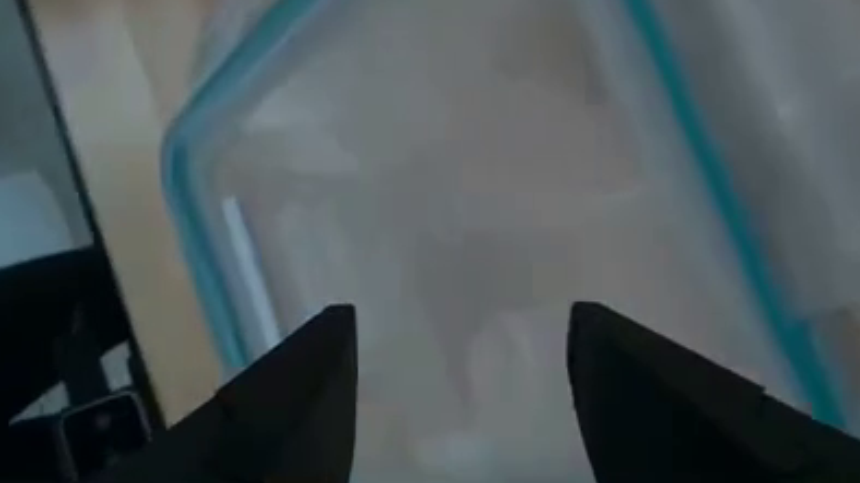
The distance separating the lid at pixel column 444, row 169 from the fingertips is 4.0 inches.
